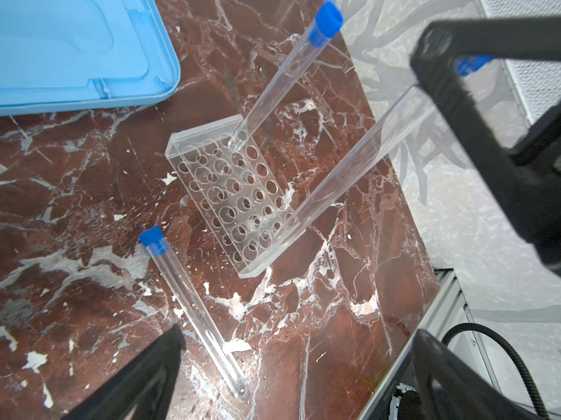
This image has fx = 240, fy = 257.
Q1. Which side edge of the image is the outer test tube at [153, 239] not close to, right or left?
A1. right

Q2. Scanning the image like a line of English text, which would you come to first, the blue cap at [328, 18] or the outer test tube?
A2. the outer test tube

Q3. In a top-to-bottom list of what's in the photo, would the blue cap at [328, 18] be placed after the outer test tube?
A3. no

